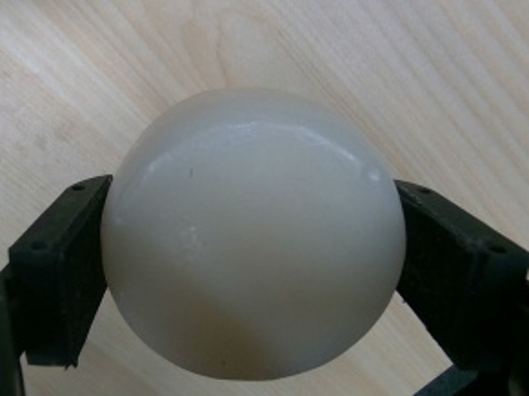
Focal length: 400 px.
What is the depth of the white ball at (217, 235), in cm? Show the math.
Physical size ≈ 6.2 cm
Endpoints: (102, 235), (404, 235)
Size in pixels = 404 - 102 = 302 px
Distance from the camera = focal length · physical size / size in pixels = 400 · 6.2 / 302 = 8.2 cm
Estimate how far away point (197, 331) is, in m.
0.083
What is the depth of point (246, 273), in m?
0.078
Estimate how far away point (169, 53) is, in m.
0.155
